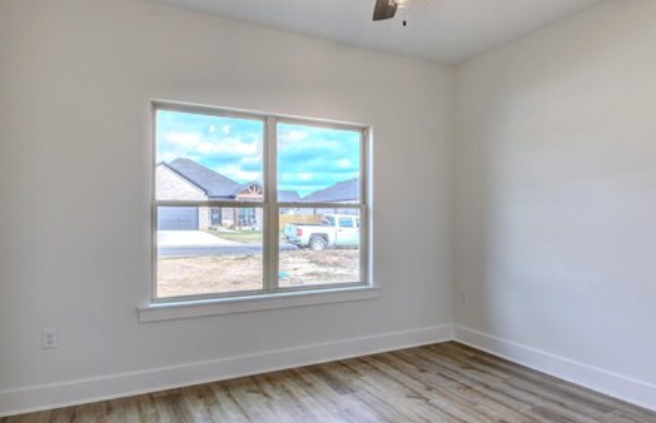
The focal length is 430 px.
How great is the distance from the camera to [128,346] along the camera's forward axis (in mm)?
3107

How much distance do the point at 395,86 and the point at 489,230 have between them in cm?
163

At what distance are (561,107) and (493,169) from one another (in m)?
0.81

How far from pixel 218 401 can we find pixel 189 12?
9.25 ft

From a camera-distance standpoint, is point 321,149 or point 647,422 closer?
point 647,422

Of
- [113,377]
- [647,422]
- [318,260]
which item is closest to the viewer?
[647,422]

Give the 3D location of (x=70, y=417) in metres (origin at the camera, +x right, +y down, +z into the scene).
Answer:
(-1.59, 1.29, 2.75)

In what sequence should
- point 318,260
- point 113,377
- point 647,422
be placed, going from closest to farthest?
point 647,422, point 113,377, point 318,260

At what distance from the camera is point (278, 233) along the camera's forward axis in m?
3.71

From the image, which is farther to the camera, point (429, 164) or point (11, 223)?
point (429, 164)

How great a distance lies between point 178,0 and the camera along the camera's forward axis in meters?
3.19

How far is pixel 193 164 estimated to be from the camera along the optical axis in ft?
11.2

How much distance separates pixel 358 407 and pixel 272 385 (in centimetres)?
73

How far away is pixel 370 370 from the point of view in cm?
352

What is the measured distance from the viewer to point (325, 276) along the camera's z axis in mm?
3908

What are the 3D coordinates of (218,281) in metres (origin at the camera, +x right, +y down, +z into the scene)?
(-0.86, 0.56, 3.48)

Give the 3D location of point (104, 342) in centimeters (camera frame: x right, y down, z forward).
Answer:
(-153, 90, 305)

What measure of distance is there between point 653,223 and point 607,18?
1493 millimetres

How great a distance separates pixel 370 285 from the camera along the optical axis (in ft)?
13.2

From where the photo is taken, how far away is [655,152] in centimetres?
275

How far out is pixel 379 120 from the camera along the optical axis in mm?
4055

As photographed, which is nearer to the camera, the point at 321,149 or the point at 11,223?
the point at 11,223

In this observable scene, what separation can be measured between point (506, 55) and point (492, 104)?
0.43 meters
